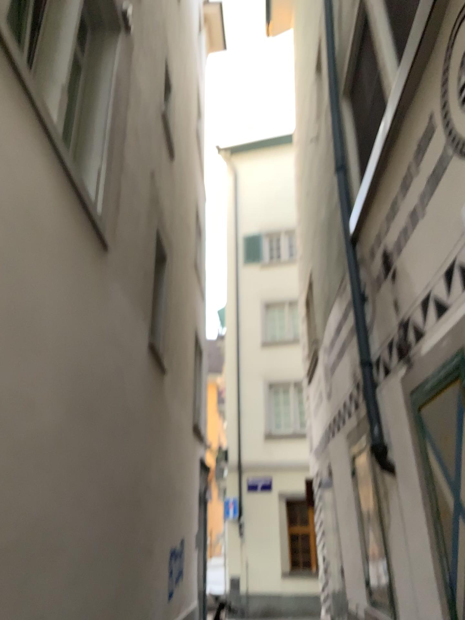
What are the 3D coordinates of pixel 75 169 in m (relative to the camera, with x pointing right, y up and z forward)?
(-1.04, 0.91, 3.44)

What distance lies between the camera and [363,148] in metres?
4.46

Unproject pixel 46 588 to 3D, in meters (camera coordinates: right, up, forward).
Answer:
(-0.90, -1.34, 2.51)

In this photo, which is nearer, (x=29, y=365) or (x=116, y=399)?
(x=29, y=365)

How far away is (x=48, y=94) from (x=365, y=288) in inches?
109

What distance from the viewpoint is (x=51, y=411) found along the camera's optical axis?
263 centimetres

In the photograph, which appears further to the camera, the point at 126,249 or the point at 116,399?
the point at 126,249

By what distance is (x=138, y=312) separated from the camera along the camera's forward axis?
4871mm

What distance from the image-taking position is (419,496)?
134 inches

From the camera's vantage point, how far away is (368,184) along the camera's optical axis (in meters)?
4.10

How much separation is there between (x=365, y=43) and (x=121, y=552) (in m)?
4.52

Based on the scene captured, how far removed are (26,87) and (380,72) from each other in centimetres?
278

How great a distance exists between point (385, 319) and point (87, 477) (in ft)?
7.73

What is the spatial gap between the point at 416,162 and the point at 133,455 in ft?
10.5

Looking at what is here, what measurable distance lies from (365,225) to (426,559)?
8.21ft

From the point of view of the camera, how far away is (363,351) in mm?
4445

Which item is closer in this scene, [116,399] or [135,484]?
[116,399]

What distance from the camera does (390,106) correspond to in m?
3.38

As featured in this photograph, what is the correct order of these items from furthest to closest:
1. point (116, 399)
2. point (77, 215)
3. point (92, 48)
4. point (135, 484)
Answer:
1. point (135, 484)
2. point (92, 48)
3. point (116, 399)
4. point (77, 215)

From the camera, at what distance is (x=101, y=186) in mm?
3838

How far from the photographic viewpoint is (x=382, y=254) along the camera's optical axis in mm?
3865

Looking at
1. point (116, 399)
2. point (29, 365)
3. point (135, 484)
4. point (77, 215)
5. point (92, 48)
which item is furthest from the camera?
point (135, 484)

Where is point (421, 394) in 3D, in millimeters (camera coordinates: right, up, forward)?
(1143, -526, 3184)
